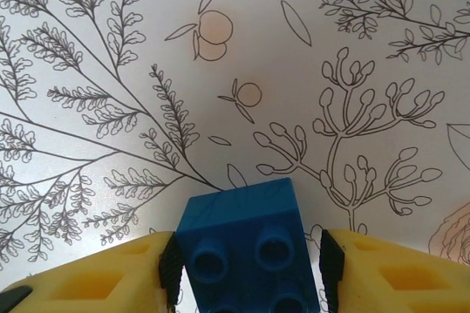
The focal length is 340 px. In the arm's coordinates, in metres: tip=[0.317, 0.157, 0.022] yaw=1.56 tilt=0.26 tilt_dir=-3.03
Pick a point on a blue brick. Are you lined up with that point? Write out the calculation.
Blue brick: at (245, 265)
Where the gripper would land: (251, 246)
Gap right in the image ≈ -0.001 m
Gap up in the image ≈ -0.001 m
Image right, in the arm's axes = (cos(yaw), sin(yaw)) = (cos(1.56), sin(1.56)) = (0.011, 1.000)
Image up, in the arm's axes = (-sin(yaw), cos(yaw)) = (-1.000, 0.011)
Move = gap right × image right + gap up × image up = -0.001 × (0.011, 1.000) + (-0.001) × (-1.000, 0.011) = (0.001, -0.001) m
Target = tip + move = (0.317, 0.157) + (0.001, -0.001) = (0.318, 0.156) m
Length of the move = √(0.001² + (-0.001)²) = 0.001 m
Lined up (within 0.02 m)? 0.001 < 0.02, so yes
